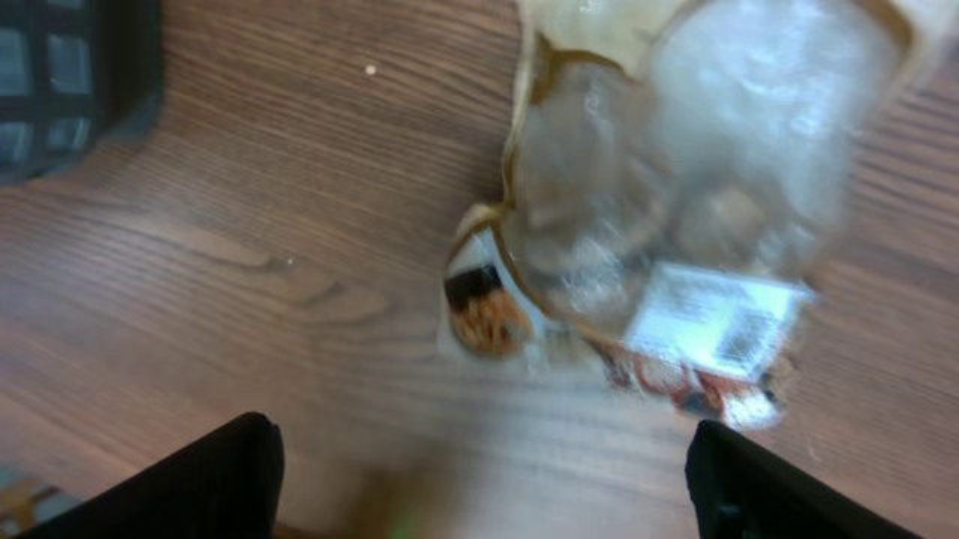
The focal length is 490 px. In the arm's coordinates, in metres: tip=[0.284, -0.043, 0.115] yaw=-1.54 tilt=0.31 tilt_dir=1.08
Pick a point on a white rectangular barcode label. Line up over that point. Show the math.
White rectangular barcode label: pixel (719, 322)
Where the gripper would land: (543, 295)
Error right in the image ≈ 0.060 m
Error up in the image ≈ -0.003 m
Image right, in the arm's axes = (cos(yaw), sin(yaw)) = (cos(-1.54), sin(-1.54)) = (0.031, -1.000)
Image up, in the arm's axes = (-sin(yaw), cos(yaw)) = (1.000, 0.031)
Move = error right × image right + error up × image up = 0.060 × (0.031, -1.000) + (-0.003) × (1.000, 0.031) = (-0.001, -0.060) m
New position = tip + move = (0.284, -0.043) + (-0.001, -0.060) = (0.283, -0.103) m
Length of the move = √((-0.001)² + (-0.060)²) = 0.060 m
Lined up before the move (within 0.02 m)? 0.060 ≥ 0.02, so no
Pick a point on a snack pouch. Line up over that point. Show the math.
Snack pouch: pixel (690, 165)
Where the gripper would land: (543, 295)
Error right in the image ≈ 0.047 m
Error up in the image ≈ 0.046 m
Image right, in the arm's axes = (cos(yaw), sin(yaw)) = (cos(-1.54), sin(-1.54)) = (0.031, -1.000)
Image up, in the arm's axes = (-sin(yaw), cos(yaw)) = (1.000, 0.031)
Move = error right × image right + error up × image up = 0.047 × (0.031, -1.000) + 0.046 × (1.000, 0.031) = (0.047, -0.046) m
New position = tip + move = (0.284, -0.043) + (0.047, -0.046) = (0.331, -0.089) m
Length of the move = √(0.047² + (-0.046)²) = 0.066 m
Lined up before the move (within 0.02 m)? 0.066 ≥ 0.02, so no
